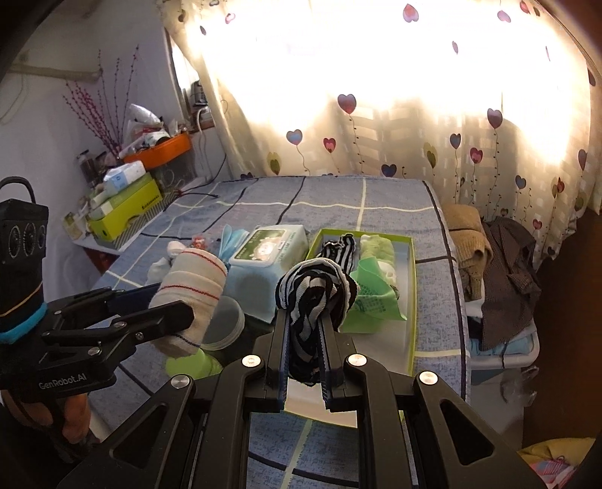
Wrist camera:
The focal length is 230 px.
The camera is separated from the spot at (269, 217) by 50 centimetres.
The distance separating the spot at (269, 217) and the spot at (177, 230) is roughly 25 centimetres.
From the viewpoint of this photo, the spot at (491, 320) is 46 centimetres away.
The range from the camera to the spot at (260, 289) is 28 centimetres.
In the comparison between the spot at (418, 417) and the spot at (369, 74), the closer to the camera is the spot at (418, 417).
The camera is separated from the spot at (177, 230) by 54 centimetres.
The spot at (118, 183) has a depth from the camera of 55 centimetres.
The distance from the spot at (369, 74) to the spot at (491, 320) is 75 centimetres.
